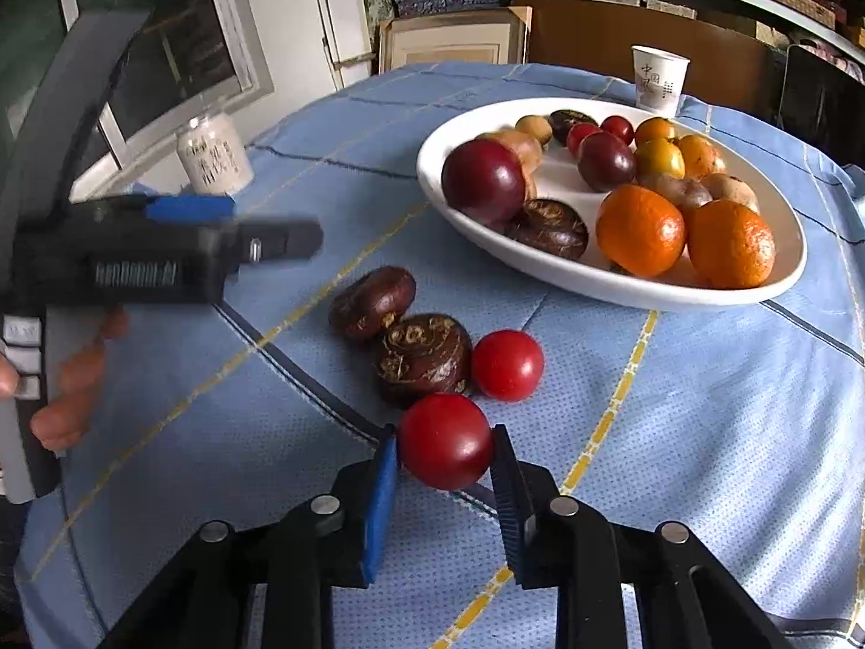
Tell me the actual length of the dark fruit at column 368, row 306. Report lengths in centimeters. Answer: That's around 4.1 centimeters.
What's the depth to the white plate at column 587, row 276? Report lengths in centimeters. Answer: Its depth is about 13.1 centimeters.
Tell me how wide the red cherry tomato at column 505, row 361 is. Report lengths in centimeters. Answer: I'd say 2.7 centimeters.
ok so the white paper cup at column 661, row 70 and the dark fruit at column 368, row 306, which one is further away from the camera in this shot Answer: I think the white paper cup.
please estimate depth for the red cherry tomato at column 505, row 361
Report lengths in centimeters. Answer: Maybe 13.3 centimeters.
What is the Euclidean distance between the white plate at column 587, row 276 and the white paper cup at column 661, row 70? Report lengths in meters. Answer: I'd say 0.383 meters.
